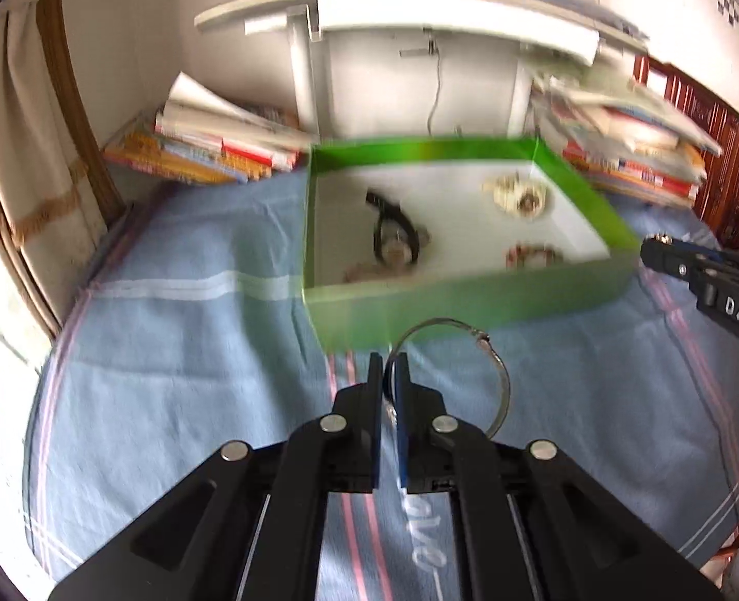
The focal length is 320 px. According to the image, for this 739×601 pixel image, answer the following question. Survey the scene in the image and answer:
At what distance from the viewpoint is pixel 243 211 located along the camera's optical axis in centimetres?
35.5

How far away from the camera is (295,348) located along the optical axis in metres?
0.240

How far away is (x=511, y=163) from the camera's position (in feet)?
1.097

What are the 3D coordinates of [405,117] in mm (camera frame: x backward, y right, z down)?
(-488, 61, -319)

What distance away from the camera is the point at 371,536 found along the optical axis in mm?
154

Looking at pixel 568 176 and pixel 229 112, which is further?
pixel 229 112

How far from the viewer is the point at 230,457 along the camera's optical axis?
6.4 cm

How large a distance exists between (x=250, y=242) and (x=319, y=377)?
17.4cm

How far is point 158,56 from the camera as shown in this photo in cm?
32.3

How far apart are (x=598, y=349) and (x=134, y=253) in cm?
52.4

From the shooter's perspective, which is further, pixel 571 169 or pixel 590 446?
pixel 571 169

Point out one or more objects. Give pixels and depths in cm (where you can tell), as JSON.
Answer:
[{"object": "thin silver bangle", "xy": [494, 366]}, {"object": "green box", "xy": [452, 298], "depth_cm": 19.7}, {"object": "pale beaded bracelet", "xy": [517, 195]}, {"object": "reddish bead bracelet", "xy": [532, 257]}, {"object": "white desk", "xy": [412, 20], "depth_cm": 16.3}]

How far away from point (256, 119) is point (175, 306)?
0.251 m

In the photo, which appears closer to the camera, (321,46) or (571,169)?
(571,169)

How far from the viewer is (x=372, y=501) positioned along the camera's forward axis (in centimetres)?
16.9

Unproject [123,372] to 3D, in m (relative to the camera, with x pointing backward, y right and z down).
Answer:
(-0.226, -0.231, 0.071)

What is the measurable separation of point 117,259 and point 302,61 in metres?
0.368

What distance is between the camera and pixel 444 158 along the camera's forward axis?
0.324 m
